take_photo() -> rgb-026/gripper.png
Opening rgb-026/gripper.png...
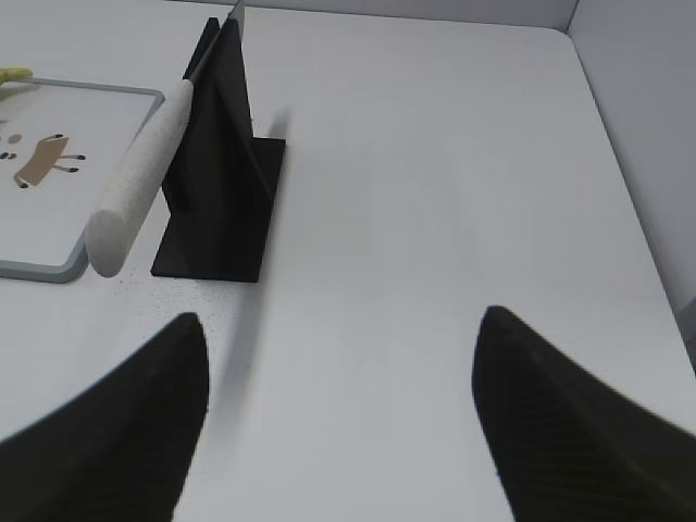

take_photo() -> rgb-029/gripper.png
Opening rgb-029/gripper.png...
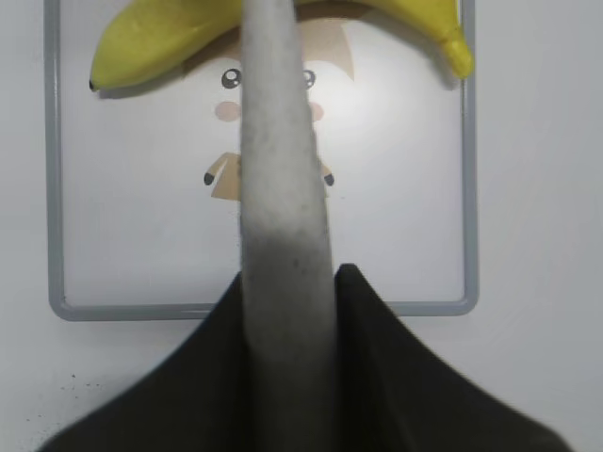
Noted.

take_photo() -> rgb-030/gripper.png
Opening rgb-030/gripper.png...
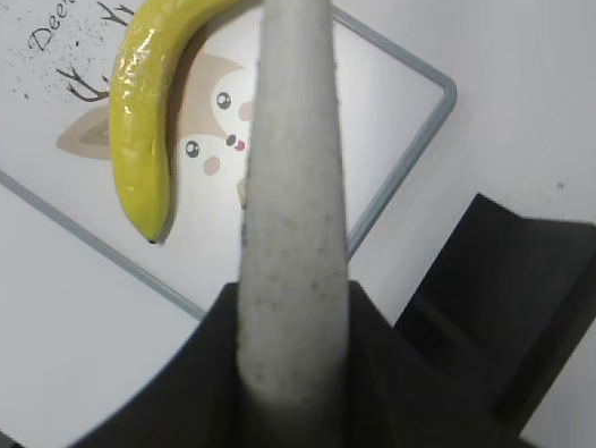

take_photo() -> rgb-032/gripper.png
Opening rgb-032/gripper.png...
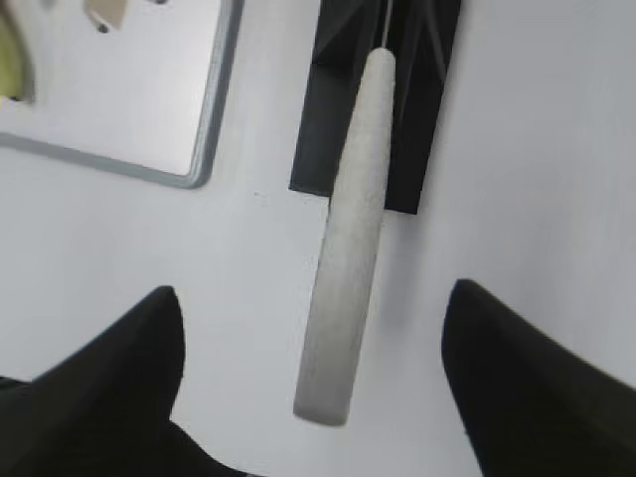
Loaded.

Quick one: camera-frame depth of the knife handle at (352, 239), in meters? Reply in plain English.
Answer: It's about 0.158 m away.
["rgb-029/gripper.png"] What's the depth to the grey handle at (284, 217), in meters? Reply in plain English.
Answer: It's roughly 0.086 m from the lens.
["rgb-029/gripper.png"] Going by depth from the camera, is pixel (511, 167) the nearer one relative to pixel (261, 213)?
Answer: no
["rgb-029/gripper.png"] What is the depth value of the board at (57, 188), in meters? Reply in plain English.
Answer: 0.244 m.
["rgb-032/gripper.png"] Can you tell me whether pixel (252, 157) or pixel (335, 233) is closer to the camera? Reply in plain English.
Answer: Pixel (335, 233) is in front.
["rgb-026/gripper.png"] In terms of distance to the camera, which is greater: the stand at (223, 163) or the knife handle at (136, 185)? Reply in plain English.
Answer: I think the stand.
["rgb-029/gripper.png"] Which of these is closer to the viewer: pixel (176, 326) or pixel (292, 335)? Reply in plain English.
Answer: Pixel (292, 335) is nearer the lens.
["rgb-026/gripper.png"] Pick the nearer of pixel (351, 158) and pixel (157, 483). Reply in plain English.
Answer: Pixel (157, 483), I think.
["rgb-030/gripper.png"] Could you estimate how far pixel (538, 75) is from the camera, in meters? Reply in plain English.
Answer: About 0.347 m.
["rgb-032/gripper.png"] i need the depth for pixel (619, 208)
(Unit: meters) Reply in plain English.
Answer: The camera is 0.294 m from pixel (619, 208).
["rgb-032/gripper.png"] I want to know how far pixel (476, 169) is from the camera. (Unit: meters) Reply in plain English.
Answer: 0.296 m or so.
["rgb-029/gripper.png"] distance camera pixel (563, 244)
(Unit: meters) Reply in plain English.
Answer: About 0.257 m from the camera.
